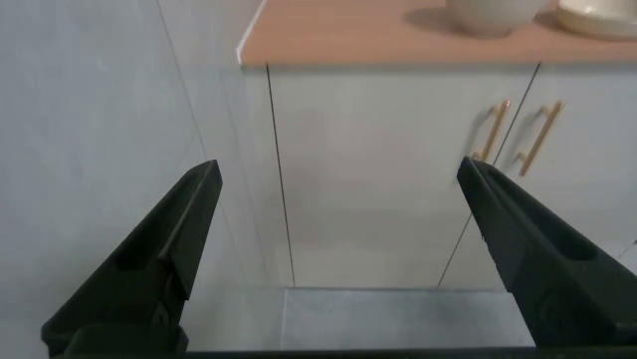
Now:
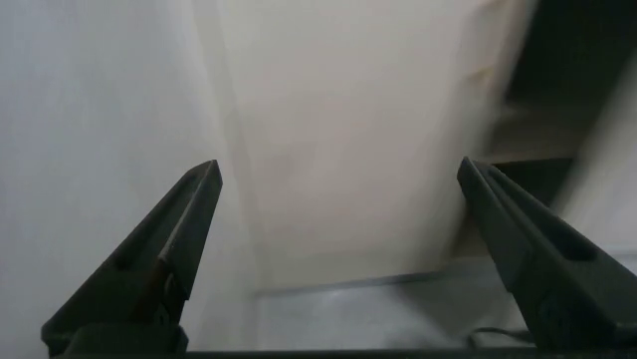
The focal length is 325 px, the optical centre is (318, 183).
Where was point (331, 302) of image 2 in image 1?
[347, 301]
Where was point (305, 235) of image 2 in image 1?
[330, 253]
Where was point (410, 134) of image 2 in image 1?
[421, 193]
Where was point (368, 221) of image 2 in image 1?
[382, 248]
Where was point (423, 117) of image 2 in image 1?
[433, 182]
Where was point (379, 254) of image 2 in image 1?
[390, 271]
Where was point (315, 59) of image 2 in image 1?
[351, 143]
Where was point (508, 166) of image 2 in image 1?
hidden
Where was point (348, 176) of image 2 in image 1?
[369, 217]
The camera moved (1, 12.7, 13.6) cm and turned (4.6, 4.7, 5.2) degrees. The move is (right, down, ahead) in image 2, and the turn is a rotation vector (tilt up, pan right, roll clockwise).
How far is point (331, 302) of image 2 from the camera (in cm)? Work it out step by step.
In image 1: (347, 301)
Lens distortion: small
Without the rotation = (347, 301) rotated by (-4.6, -4.7, -5.2) degrees = (333, 329)
Disparity in y = 329 − 302 = 27 px
Pixels from centre = 329 − 183 = 146 px
Depth = (focal length × move down − pixels from centre × move ahead) / disparity = (325 × 12.7 − 146 × 13.6) / 27 = (4127.5 − 1985.6) / 27 = 2141.9 / 27 = 79.3 cm
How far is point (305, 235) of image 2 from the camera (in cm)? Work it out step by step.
In image 1: (330, 253)
Lens distortion: small
Without the rotation = (330, 253) rotated by (-4.6, -4.7, -5.2) degrees = (311, 281)
Disparity in y = 281 − 235 = 46 px
Pixels from centre = 281 − 183 = 98 px
Depth = (focal length × move down − pixels from centre × move ahead) / disparity = (325 × 12.7 − 98 × 13.6) / 46 = (4127.5 − 1332.8) / 46 = 2794.7 / 46 = 60.8 cm
